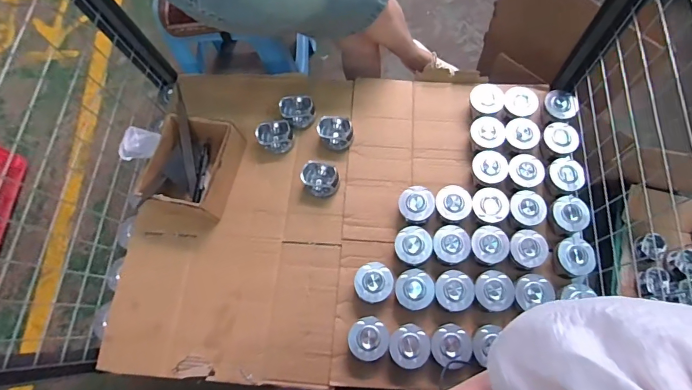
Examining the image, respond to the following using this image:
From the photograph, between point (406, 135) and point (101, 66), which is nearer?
point (406, 135)

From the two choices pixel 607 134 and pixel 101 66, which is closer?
pixel 607 134

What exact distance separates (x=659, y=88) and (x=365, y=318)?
61.6 centimetres

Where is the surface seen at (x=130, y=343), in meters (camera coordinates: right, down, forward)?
(-0.424, 0.295, 0.829)

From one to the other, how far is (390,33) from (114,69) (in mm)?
1132

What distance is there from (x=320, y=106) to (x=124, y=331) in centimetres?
63.1

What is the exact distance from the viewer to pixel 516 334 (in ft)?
0.94

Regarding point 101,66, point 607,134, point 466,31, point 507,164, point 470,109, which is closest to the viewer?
point 607,134

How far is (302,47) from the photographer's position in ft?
4.11

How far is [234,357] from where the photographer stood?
0.79 meters

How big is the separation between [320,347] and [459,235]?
0.34 m

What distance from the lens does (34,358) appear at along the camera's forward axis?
73.2 cm

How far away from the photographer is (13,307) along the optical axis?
2.333ft

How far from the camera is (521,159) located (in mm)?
812

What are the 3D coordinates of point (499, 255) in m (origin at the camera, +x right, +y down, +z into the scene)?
(0.300, 0.118, 0.748)

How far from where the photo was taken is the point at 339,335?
2.511 feet

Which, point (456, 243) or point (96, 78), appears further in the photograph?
point (96, 78)

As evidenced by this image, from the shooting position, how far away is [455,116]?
3.044ft

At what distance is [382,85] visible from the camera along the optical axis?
971mm

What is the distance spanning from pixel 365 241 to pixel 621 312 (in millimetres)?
615

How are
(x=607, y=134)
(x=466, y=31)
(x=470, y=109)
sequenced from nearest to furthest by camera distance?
(x=607, y=134) < (x=470, y=109) < (x=466, y=31)

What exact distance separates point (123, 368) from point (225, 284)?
0.24 m

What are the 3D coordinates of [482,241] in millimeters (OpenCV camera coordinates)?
(272, 91, 763)
